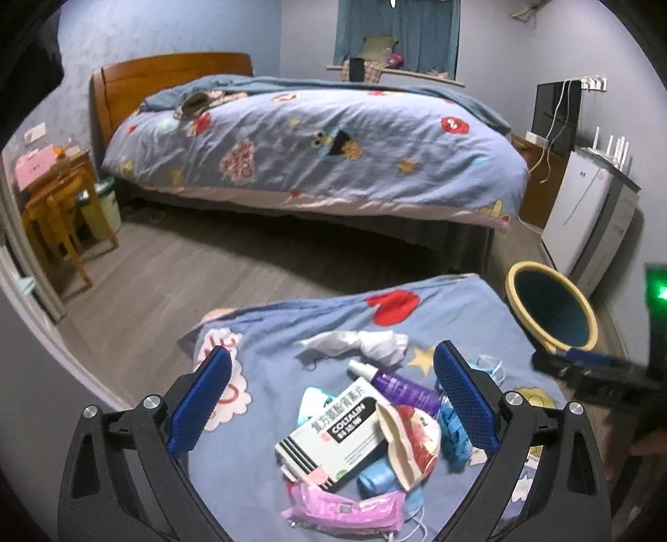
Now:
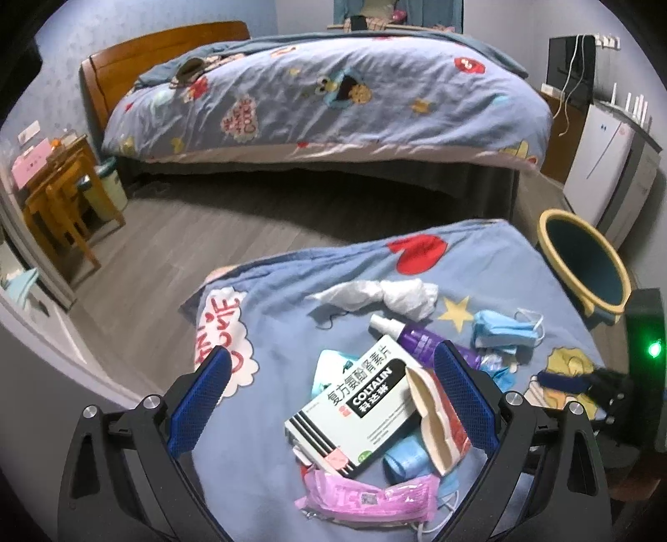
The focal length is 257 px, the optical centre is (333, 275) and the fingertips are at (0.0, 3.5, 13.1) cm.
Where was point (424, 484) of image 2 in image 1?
[392, 498]
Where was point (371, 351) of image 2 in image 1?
[348, 390]
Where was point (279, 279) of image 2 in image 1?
[271, 326]
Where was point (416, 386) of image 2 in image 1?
[385, 419]
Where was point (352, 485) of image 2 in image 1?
[331, 497]
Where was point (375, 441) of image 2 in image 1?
[351, 462]
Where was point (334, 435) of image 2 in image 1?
[316, 457]
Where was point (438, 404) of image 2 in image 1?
[402, 433]
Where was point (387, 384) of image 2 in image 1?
[361, 417]
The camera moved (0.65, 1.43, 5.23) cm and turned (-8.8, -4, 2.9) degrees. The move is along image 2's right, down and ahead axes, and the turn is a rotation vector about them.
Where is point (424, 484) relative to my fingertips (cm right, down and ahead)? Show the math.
Match in image 1: (392, 498)
Lens distortion: too large to triangulate
Depth by eye ≈ 14.6 cm
Right of the camera ≈ 7.3 cm
Down from the camera ≈ 16.9 cm
From the fingertips = (right, down, depth) − fingertips = (7.3, 16.9, 14.6) − (0.0, 3.5, 13.1) = (7.3, 13.4, 1.5) cm
Would closing now pinch that exact spot? no
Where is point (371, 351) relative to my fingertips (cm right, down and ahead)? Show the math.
Match in image 1: (348, 390)
Lens distortion: small
Corrected for the turn = (348, 390) rotated by (8.8, 4, -2.9) degrees = (369, 345)
Shift in y = 345 − 351 = -6 px, too small to triangulate
Depth by eye ≈ 23.0 cm
Right of the camera ≈ 3.5 cm
Down from the camera ≈ 7.0 cm
From the fingertips = (right, down, depth) − fingertips = (3.5, 7.0, 23.0) − (0.0, 3.5, 13.1) = (3.5, 3.5, 9.9) cm
Would closing now pinch that exact spot? no
